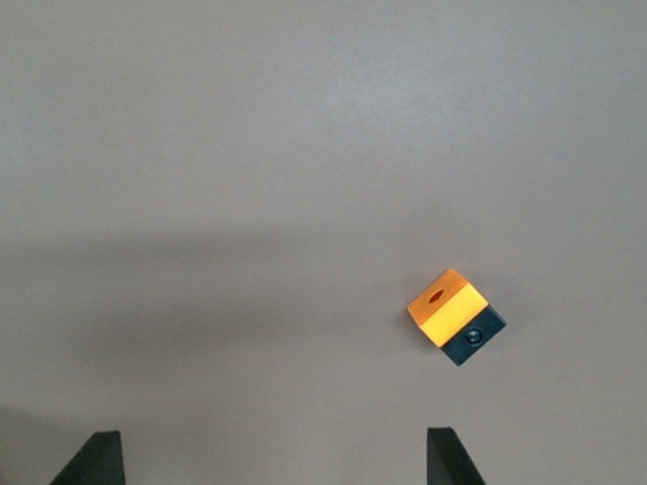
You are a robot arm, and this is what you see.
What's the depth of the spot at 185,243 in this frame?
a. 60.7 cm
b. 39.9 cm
a
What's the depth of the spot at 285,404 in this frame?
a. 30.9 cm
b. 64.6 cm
b
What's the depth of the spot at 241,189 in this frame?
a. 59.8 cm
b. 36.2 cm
a
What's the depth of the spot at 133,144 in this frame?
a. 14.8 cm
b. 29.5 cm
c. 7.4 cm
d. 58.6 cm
d
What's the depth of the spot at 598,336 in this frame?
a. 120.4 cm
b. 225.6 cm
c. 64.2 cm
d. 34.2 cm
c
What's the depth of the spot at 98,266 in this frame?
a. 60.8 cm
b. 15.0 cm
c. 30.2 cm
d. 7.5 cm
a
